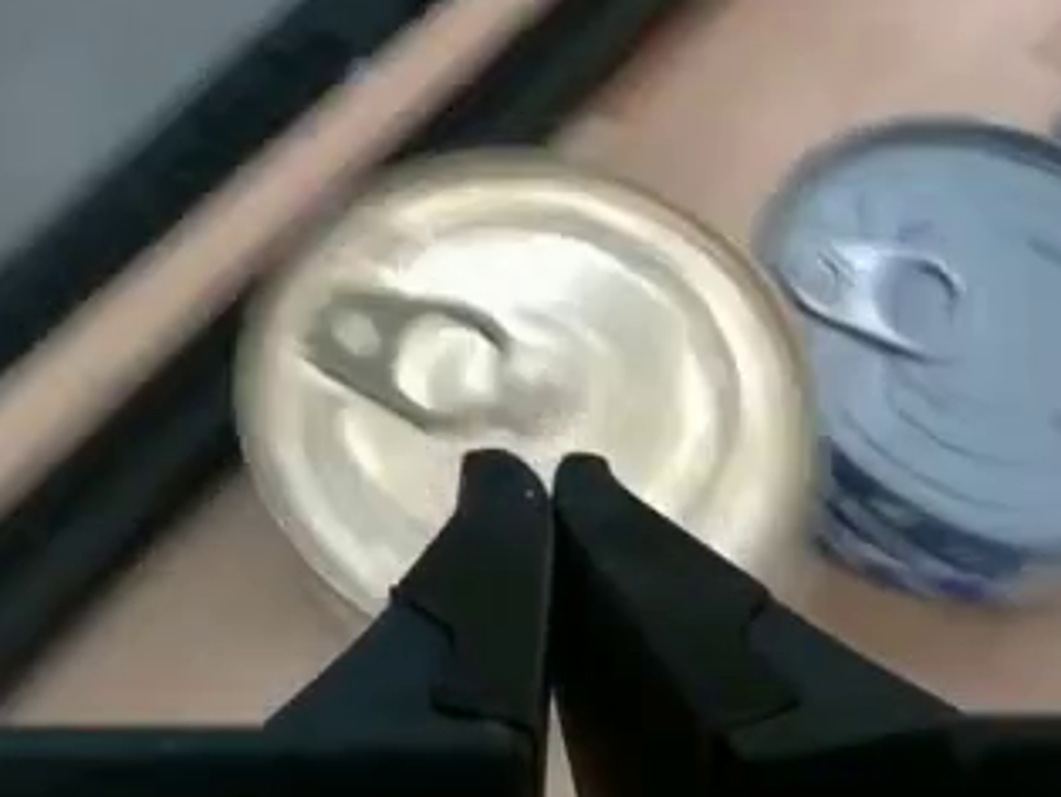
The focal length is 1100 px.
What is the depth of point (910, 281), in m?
0.196
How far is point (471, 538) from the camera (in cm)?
8.5
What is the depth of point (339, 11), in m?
0.609
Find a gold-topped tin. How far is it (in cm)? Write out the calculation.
Position in the image: (508, 366)
Edge pixels: (238, 405), (796, 342)
Apparent size = sqrt((796 - 238)^2 + (405 - 342)^2) = 562 px
True size ≈ 8.9 cm
Distance = focal length * true size / apparent size = 1100 * 8.9 / 562 = 17.4 cm
